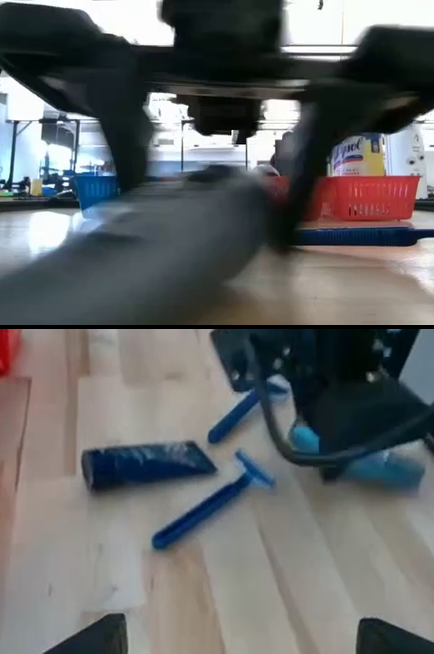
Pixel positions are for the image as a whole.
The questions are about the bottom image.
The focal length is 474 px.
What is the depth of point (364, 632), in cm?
10.4
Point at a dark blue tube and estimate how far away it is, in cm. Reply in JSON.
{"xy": [150, 463], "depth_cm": 36.2}
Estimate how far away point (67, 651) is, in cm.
8.5
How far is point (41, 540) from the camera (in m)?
0.32
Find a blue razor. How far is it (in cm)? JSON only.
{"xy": [210, 508], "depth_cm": 34.8}
